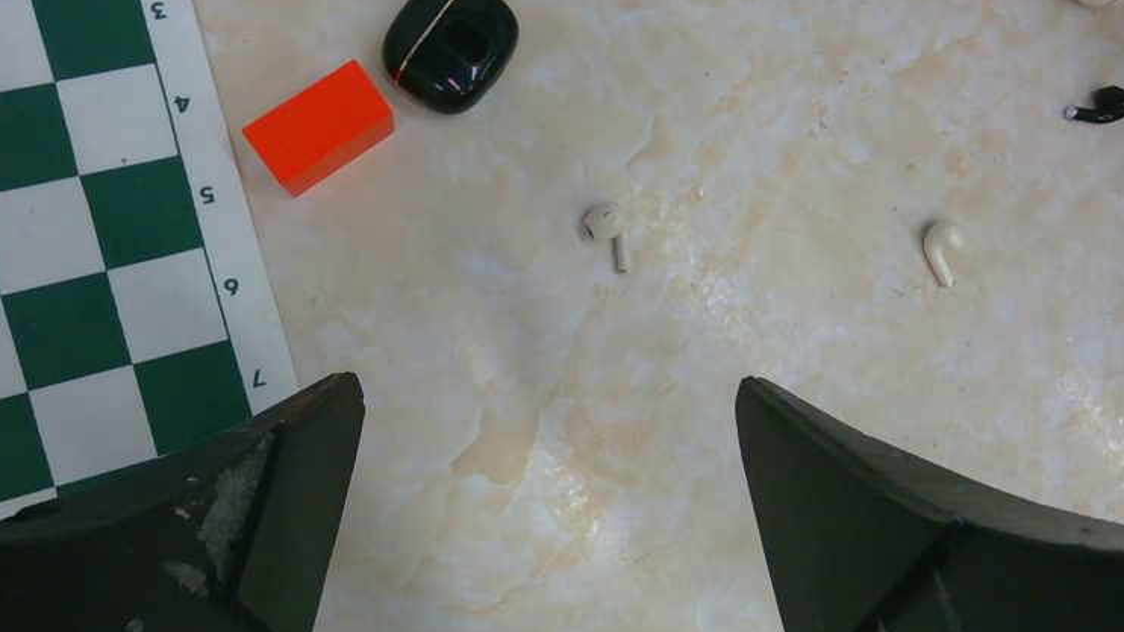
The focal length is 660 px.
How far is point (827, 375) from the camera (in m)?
0.305
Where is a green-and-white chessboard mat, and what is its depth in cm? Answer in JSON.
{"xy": [28, 222], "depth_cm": 24.5}
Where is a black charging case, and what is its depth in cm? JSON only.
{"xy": [452, 41], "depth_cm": 25.4}
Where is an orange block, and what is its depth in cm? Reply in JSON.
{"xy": [318, 126], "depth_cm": 24.3}
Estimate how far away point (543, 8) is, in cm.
28.4
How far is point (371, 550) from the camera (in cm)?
26.6
